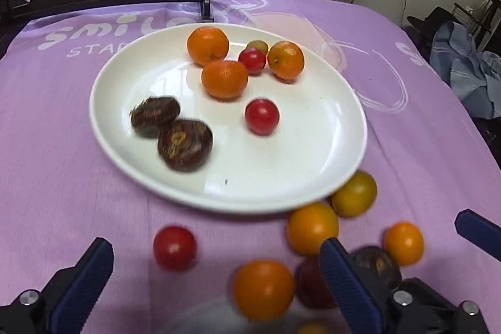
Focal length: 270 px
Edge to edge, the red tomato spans 3 centimeters.
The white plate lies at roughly 23 centimeters from the camera.
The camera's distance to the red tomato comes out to 16 centimeters.
